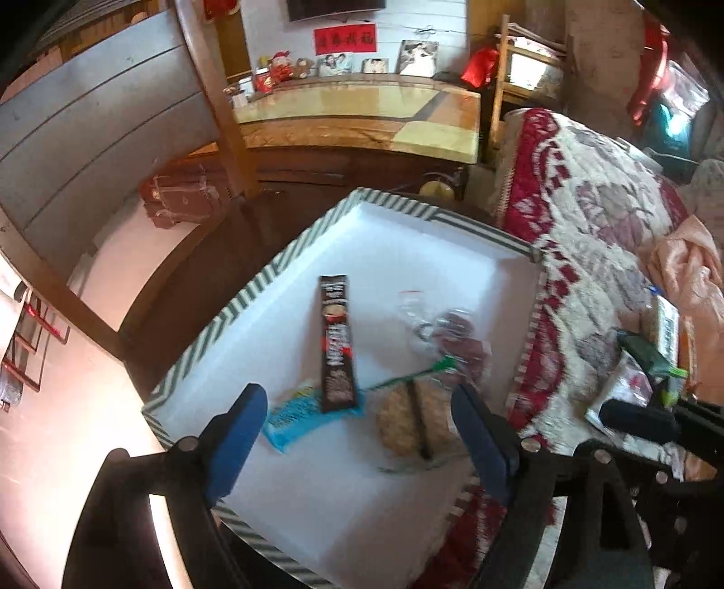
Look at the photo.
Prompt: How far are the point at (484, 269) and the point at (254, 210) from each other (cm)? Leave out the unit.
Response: 32.0

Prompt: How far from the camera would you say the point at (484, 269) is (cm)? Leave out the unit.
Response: 26.1

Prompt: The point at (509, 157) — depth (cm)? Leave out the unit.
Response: 40.5

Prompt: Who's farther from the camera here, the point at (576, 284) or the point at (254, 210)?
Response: point at (254, 210)

